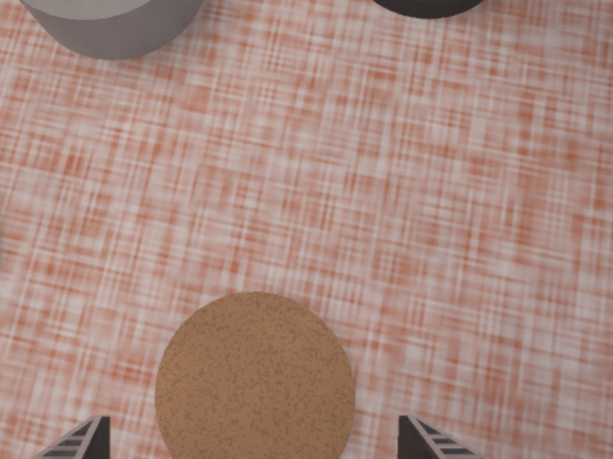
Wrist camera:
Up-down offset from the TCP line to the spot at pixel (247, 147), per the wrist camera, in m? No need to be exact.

Up 0.07m.

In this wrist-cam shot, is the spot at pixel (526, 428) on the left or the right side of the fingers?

Right.

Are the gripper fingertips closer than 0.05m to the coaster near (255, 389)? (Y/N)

N.

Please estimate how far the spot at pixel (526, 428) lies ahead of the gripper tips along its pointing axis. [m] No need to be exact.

0.10m.

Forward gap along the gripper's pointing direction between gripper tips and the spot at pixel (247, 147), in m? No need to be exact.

0.14m.

